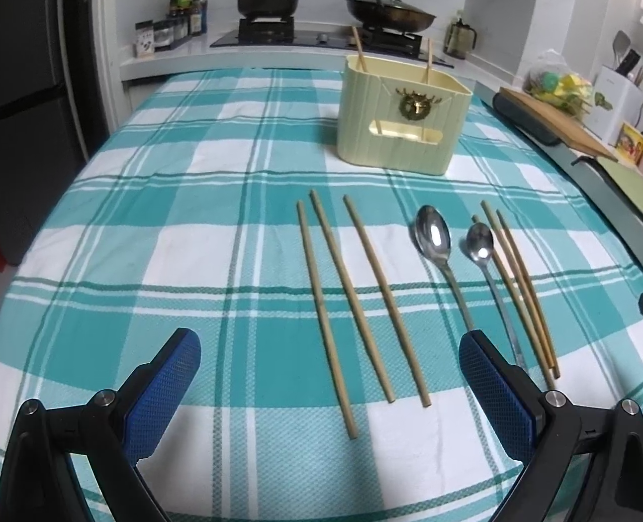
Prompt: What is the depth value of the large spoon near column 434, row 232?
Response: 28.8 cm

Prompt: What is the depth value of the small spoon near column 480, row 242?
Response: 28.6 cm

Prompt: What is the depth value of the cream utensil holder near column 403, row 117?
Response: 33.5 cm

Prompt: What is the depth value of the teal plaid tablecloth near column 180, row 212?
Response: 29.7 cm

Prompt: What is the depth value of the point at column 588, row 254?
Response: 31.9 cm

